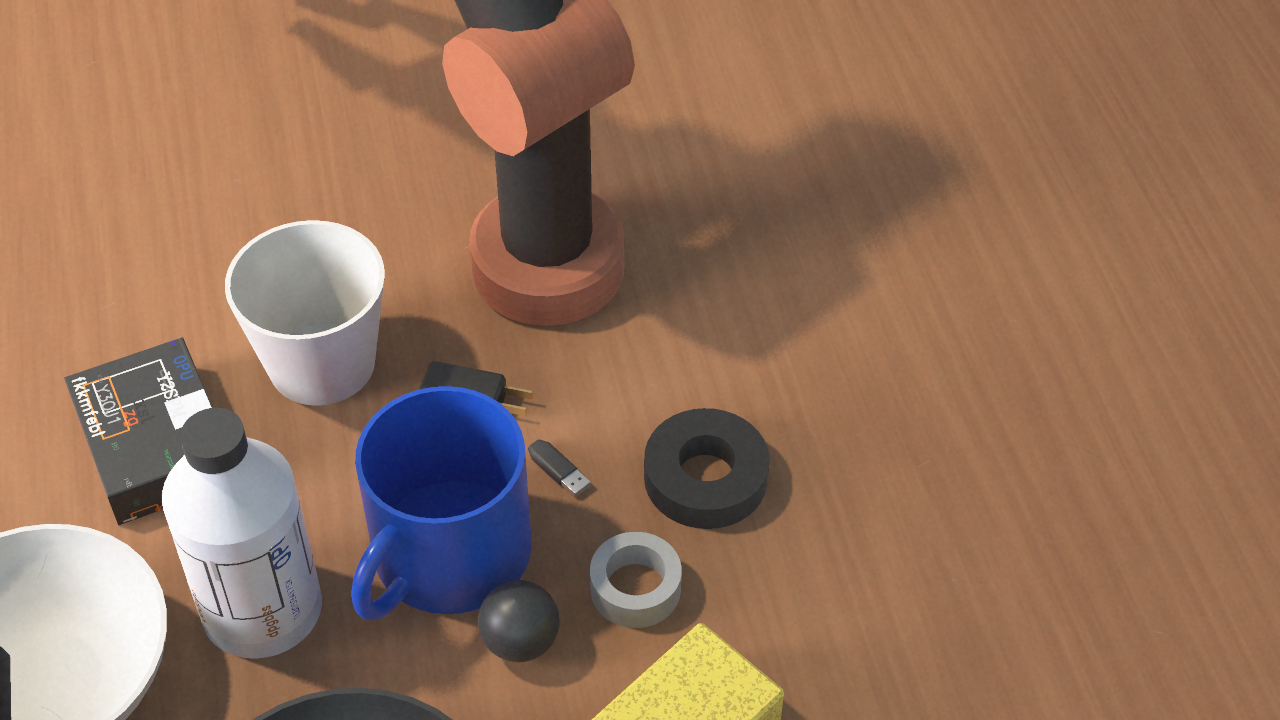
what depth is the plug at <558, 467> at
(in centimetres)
roughly 105.9 centimetres
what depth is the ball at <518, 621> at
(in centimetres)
roughly 95.9 centimetres
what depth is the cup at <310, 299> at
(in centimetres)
roughly 111.8 centimetres
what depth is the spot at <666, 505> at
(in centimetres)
roughly 104.0 centimetres
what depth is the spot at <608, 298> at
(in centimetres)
roughly 114.0 centimetres
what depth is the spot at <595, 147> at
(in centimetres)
roughly 123.3 centimetres
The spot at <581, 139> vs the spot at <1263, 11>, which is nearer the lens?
the spot at <581, 139>
